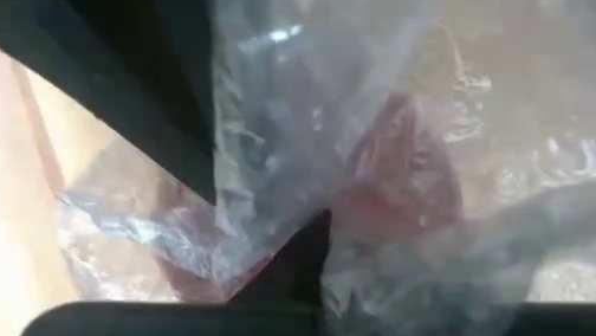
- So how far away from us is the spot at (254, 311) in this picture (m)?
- 0.034 m
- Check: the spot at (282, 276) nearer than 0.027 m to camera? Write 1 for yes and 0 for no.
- 0
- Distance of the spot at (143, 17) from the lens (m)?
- 0.072 m
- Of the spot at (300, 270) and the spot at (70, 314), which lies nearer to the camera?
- the spot at (70, 314)
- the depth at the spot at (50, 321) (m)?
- 0.034 m
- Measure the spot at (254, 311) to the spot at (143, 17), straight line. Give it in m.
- 0.062 m
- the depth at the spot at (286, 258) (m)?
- 0.072 m
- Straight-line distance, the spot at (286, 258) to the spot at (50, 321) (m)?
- 0.043 m
